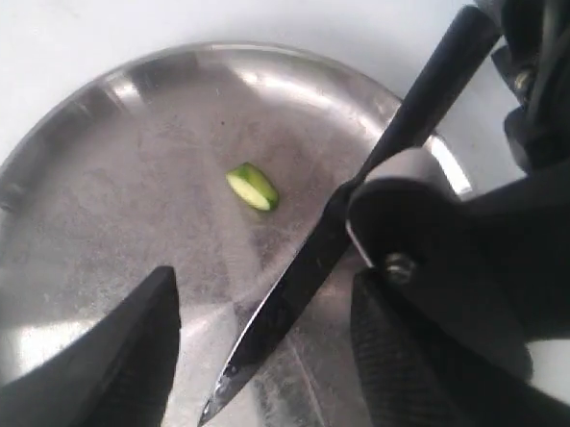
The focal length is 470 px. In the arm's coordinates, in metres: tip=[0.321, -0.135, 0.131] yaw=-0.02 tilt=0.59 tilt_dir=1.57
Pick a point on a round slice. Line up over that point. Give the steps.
Round slice: pixel (250, 184)
Where the gripper would land: (266, 294)
Offset right in the picture ≈ -0.008 m
Offset up in the picture ≈ 0.049 m
Picture right, in the arm's axes = (cos(yaw), sin(yaw)) = (cos(-0.02), sin(-0.02)) = (1.000, -0.020)
Picture up, in the arm's axes = (-sin(yaw), cos(yaw)) = (0.020, 1.000)
Move = offset right * picture right + offset up * picture up = -0.008 * (1.000, -0.020) + 0.049 * (0.020, 1.000) = (-0.007, 0.049) m
Goal = tip + move = (0.321, -0.135) + (-0.007, 0.049) = (0.314, -0.086) m
Length of the move = sqrt((-0.007)^2 + 0.049^2) = 0.049 m
Lined up already (within 0.02 m)? 0.049 >= 0.02, so no
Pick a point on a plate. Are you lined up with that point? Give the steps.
Plate: pixel (113, 191)
Where the gripper would land: (266, 294)
Offset right in the picture ≈ -0.076 m
Offset up in the picture ≈ 0.049 m
Picture right, in the arm's axes = (cos(yaw), sin(yaw)) = (cos(-0.02), sin(-0.02)) = (1.000, -0.020)
Picture up, in the arm's axes = (-sin(yaw), cos(yaw)) = (0.020, 1.000)
Move = offset right * picture right + offset up * picture up = -0.076 * (1.000, -0.020) + 0.049 * (0.020, 1.000) = (-0.075, 0.051) m
Goal = tip + move = (0.321, -0.135) + (-0.075, 0.051) = (0.246, -0.084) m
Length of the move = sqrt((-0.075)^2 + 0.051^2) = 0.091 m
Lined up (within 0.02 m)? 0.091 >= 0.02, so no
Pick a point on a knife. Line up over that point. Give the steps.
Knife: pixel (472, 35)
Where the gripper would land: (266, 294)
Offset right in the picture ≈ 0.089 m
Offset up in the picture ≈ 0.110 m
Picture right, in the arm's axes = (cos(yaw), sin(yaw)) = (cos(-0.02), sin(-0.02)) = (1.000, -0.020)
Picture up, in the arm's axes = (-sin(yaw), cos(yaw)) = (0.020, 1.000)
Move = offset right * picture right + offset up * picture up = 0.089 * (1.000, -0.020) + 0.110 * (0.020, 1.000) = (0.091, 0.108) m
Goal = tip + move = (0.321, -0.135) + (0.091, 0.108) = (0.412, -0.027) m
Length of the move = sqrt(0.091^2 + 0.108^2) = 0.141 m
Lined up already (within 0.02 m)? 0.141 >= 0.02, so no
